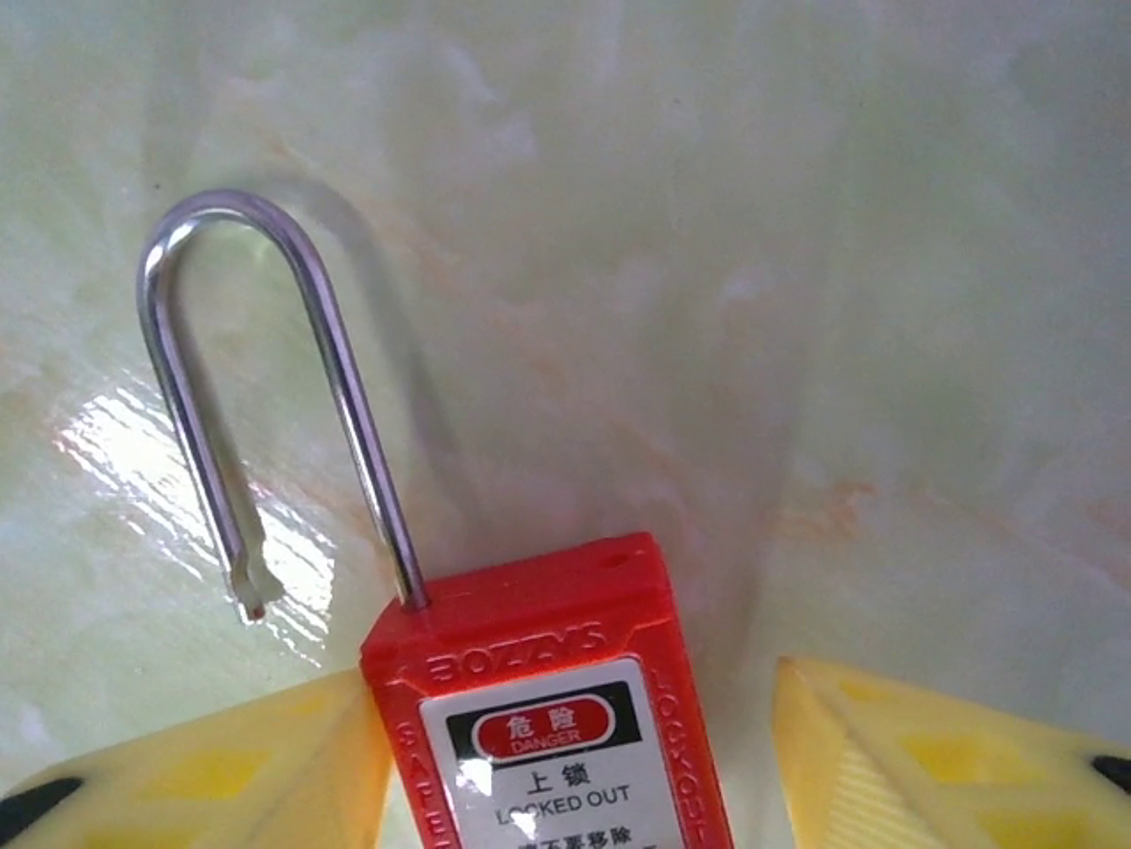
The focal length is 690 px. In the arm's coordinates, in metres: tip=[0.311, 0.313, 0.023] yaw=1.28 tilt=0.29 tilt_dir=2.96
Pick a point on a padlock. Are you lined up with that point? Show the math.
Padlock: at (532, 685)
Spot straight below the gripper: (583, 695)
Gap right in the picture: about -0.005 m
Gap up in the picture: about 0.007 m
Picture right, in the arm's axes = (cos(yaw), sin(yaw)) = (cos(1.28), sin(1.28)) = (0.287, 0.958)
Picture up, in the arm's axes = (-sin(yaw), cos(yaw)) = (-0.958, 0.287)
Move = gap right * picture right + gap up * picture up = -0.005 * (0.287, 0.958) + 0.007 * (-0.958, 0.287) = (-0.008, -0.003) m
New position = tip + move = (0.311, 0.313) + (-0.008, -0.003) = (0.303, 0.310) m
Distance to move = sqrt((-0.008)^2 + (-0.003)^2) = 0.009 m
Lined up (within 0.02 m)? 0.009 < 0.02, so yes
